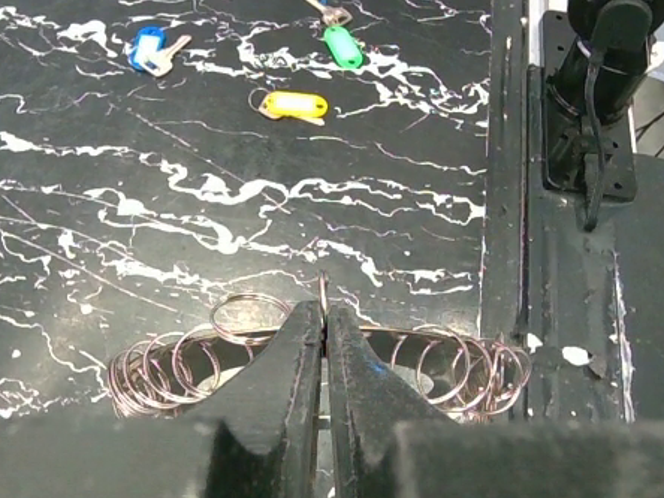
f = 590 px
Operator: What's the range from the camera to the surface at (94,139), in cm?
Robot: roughly 44.5 cm
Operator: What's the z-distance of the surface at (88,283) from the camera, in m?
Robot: roughly 0.390 m
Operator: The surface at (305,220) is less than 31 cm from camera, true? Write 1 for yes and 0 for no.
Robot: 0
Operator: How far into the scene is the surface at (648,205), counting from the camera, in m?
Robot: roughly 0.445 m
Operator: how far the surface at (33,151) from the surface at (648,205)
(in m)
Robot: roughly 0.468 m
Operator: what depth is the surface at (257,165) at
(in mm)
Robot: roughly 443 mm
